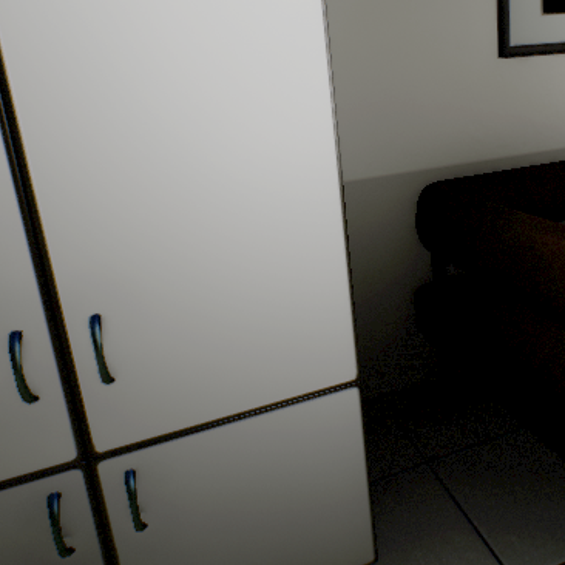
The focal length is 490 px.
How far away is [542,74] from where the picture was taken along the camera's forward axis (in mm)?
1775

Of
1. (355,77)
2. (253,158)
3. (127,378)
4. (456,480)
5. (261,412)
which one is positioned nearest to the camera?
(253,158)

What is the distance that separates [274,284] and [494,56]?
1348mm

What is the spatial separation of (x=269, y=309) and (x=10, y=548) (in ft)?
2.25

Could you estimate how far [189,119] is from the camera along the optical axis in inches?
37.7

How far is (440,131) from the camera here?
177 centimetres

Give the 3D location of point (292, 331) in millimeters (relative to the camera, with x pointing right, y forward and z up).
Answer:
(30, 1157, -100)

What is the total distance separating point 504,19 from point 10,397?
1.88 metres

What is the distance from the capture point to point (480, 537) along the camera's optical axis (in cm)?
155

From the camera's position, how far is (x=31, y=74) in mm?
881

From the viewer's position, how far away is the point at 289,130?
3.28ft

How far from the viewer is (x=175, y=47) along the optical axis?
0.91 metres

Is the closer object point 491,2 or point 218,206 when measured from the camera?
point 218,206

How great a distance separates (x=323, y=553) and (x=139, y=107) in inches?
45.7

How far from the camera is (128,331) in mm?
1077

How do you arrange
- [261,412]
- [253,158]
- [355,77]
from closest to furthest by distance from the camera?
[253,158] → [261,412] → [355,77]

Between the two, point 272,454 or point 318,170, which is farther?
point 272,454

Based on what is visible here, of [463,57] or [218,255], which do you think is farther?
[463,57]

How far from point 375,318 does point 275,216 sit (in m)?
1.03

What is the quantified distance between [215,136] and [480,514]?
4.65ft

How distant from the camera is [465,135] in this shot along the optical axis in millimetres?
1794

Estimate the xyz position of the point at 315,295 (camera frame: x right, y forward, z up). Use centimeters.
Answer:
(8, 114, -2)

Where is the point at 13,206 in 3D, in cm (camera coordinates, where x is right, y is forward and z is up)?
(-48, 95, 15)
